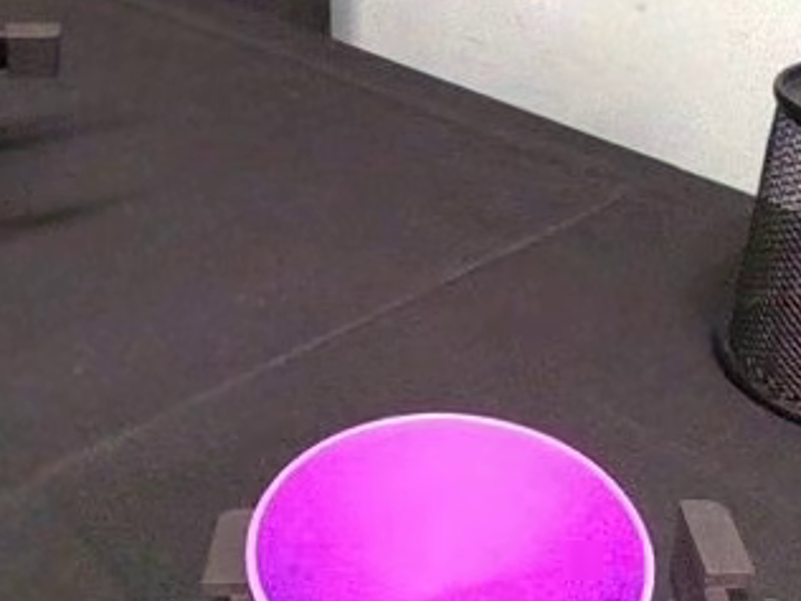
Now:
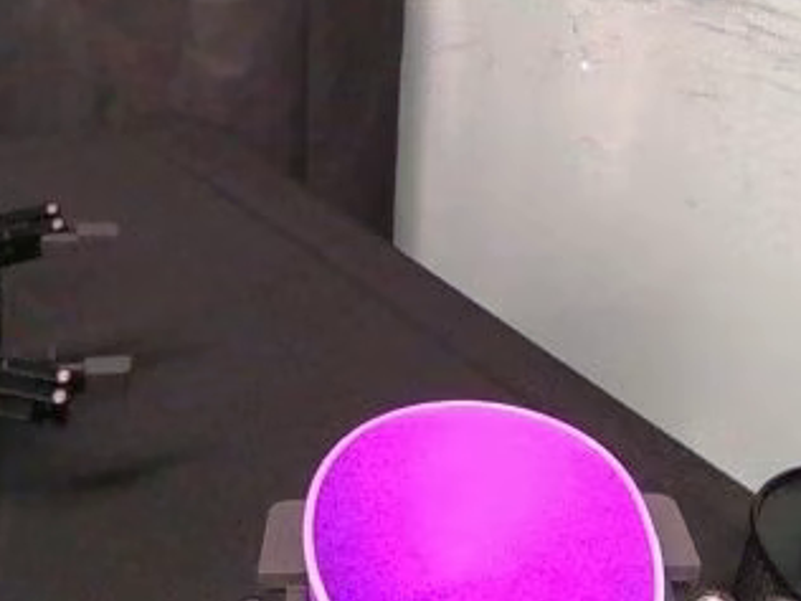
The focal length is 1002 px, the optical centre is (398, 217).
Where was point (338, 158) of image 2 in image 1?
[269, 11]
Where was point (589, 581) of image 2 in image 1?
moved
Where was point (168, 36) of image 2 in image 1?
out of view
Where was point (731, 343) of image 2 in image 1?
[692, 147]
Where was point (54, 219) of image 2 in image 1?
out of view
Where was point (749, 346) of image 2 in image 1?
[710, 145]
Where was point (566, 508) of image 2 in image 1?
moved
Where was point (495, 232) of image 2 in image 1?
hidden
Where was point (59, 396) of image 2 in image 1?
out of view
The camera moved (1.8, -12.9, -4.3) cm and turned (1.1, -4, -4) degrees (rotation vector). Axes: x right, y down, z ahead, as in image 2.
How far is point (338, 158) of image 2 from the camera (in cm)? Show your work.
Same point in image 1: (269, 11)
Lens distortion: small
Corrected for the turn = (269, 11) rotated by (-1.1, 4, 4) degrees = (354, 26)
Shift in y = 26 - 158 = -132 px
Pixels from centre = 26 - 217 = -191 px
Depth = (focal length · move down - pixels from centre · move ahead) / shift = (1002 · (-12.9) - (-191) · (-4.3)) / (-132) = (-12925.8 - 821.3) / (-132) = -13747.1 / (-132) = 104.1 cm
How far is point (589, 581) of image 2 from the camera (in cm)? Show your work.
Same point in image 1: it moved, so can't triangulate
Depth ≈ 15.9 cm
